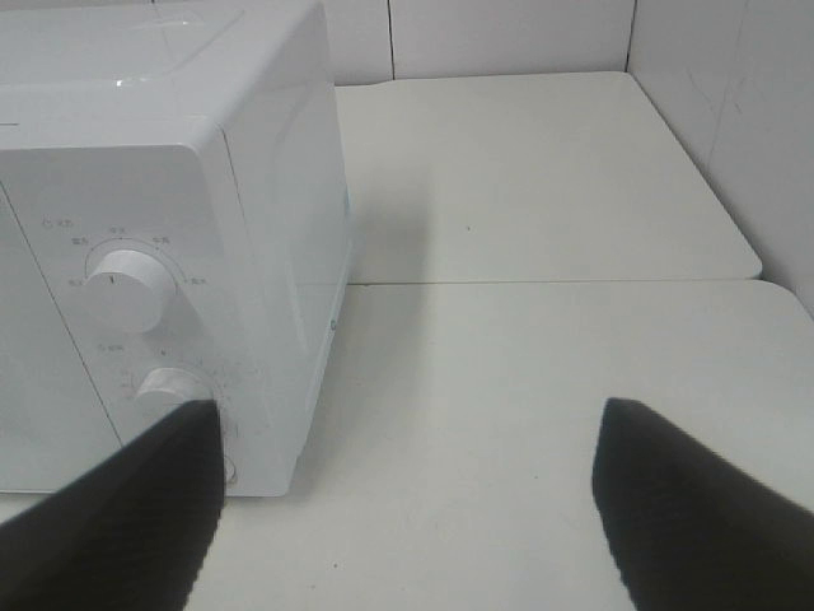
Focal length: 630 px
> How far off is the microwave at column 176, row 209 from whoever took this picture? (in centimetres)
28.3
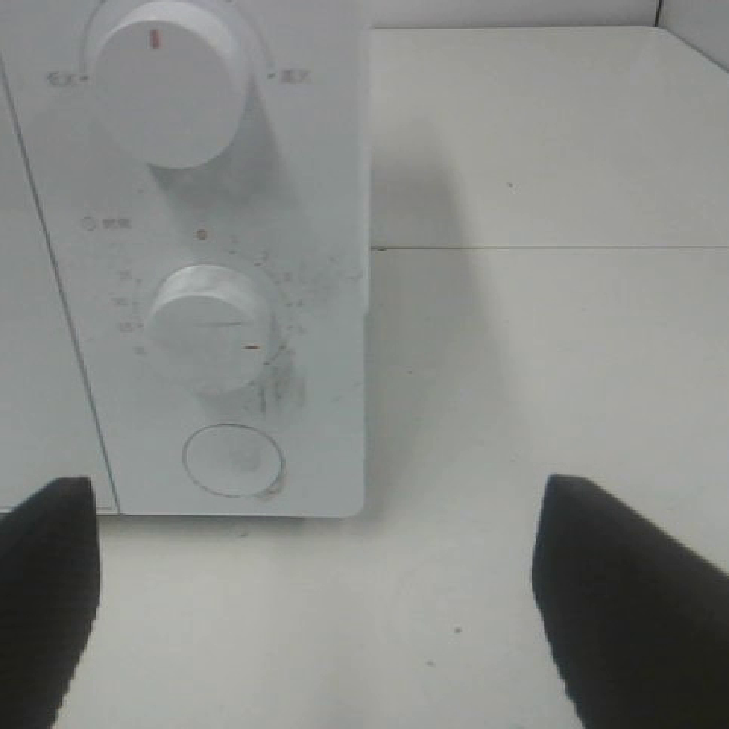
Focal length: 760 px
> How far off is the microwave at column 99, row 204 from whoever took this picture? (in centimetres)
21.8
